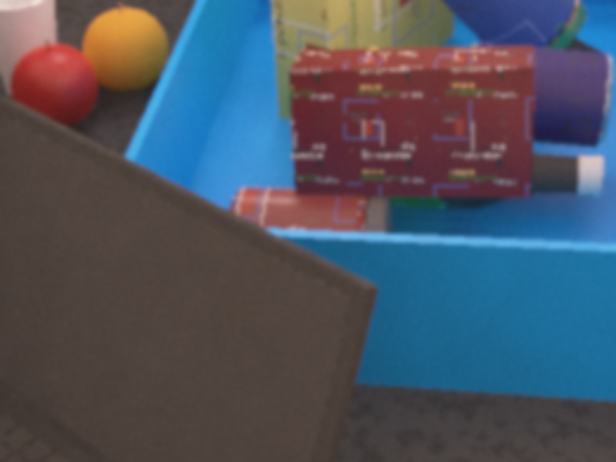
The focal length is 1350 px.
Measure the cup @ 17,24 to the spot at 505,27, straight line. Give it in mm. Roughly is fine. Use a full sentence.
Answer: Measured in 3D, the distance from the cup @ 17,24 to the spot at 505,27 is 439 millimetres.
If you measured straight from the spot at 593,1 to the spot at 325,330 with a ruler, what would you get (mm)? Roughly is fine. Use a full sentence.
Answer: The distance from the spot at 593,1 to the spot at 325,330 is 777 millimetres.
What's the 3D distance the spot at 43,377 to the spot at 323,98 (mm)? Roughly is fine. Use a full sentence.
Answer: The real-world distance between the spot at 43,377 and the spot at 323,98 is approximately 276 millimetres.
